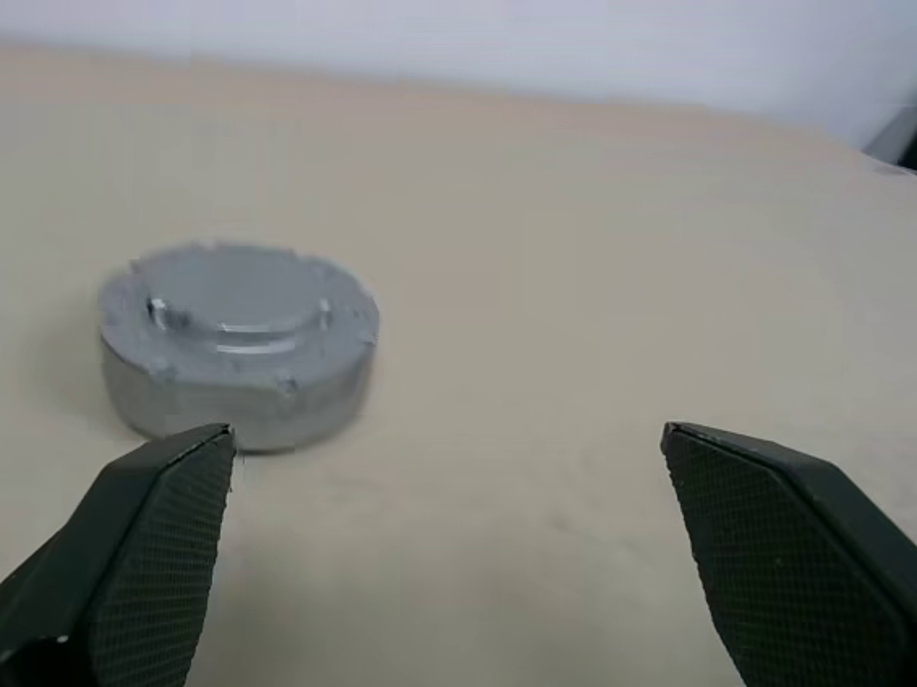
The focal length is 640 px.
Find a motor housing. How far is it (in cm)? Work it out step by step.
Location: (235, 399)
Edges: (101, 347), (376, 347)
Span in the image = 376 - 101 = 275 px
True span ≈ 7.2 cm
Distance from the camera = focal length × true span / span in the image = 640 × 7.2 / 275 = 16.8 cm
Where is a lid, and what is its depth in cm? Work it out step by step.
Location: (238, 307)
Edges: (101, 348), (376, 348)
Span in the image = 376 - 101 = 275 px
True span ≈ 7.2 cm
Distance from the camera = focal length × true span / span in the image = 640 × 7.2 / 275 = 16.8 cm
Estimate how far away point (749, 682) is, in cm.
7.9
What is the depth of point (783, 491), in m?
0.072
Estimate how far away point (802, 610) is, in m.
0.069
